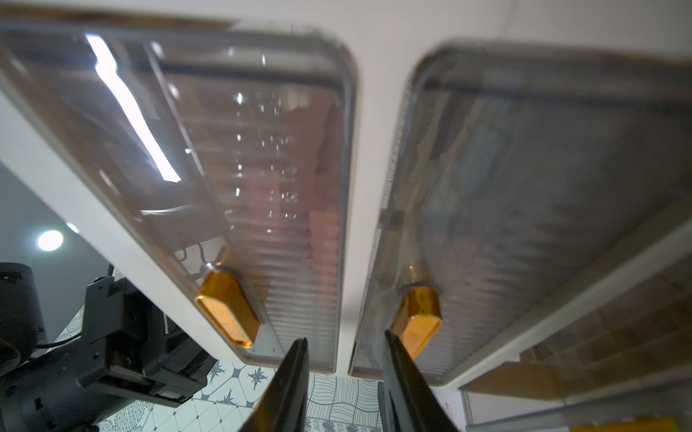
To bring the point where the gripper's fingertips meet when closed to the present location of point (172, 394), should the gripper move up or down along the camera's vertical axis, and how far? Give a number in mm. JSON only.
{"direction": "down", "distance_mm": 72}

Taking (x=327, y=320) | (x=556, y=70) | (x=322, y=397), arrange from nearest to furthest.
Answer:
(x=556, y=70) → (x=327, y=320) → (x=322, y=397)

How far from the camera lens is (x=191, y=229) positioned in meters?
0.073

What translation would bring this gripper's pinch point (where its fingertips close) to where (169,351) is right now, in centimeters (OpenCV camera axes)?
(-11.1, 3.3, 6.0)

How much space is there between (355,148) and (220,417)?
74.2 centimetres

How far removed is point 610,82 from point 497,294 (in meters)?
0.066

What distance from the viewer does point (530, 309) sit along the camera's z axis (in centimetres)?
9.1

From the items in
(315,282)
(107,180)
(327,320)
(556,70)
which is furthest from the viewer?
(327,320)

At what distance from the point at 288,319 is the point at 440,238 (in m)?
0.078

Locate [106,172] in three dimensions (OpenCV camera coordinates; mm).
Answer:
(-58, -9, 59)

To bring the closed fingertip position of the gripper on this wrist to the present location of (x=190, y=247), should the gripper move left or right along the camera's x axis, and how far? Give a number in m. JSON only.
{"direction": "left", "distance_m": 0.050}

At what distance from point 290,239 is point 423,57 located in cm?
5.4

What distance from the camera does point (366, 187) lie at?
0.057 m

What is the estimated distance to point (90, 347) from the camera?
5.51 inches

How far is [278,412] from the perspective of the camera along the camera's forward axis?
6.1cm

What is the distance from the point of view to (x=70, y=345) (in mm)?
157

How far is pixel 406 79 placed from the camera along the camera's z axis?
0.138ft

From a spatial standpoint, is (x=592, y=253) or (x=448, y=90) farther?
(x=592, y=253)

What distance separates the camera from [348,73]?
0.042m

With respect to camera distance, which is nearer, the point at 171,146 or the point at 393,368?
the point at 171,146

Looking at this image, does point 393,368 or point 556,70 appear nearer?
point 556,70

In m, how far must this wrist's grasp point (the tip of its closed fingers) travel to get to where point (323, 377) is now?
0.627

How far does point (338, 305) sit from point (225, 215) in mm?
54

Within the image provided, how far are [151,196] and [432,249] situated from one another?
3.14 inches

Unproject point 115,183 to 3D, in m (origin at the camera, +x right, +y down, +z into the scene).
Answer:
(-0.058, -0.007, 0.062)

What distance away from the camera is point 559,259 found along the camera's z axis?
71mm

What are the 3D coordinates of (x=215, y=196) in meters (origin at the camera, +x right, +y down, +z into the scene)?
(-0.033, -0.004, 0.063)
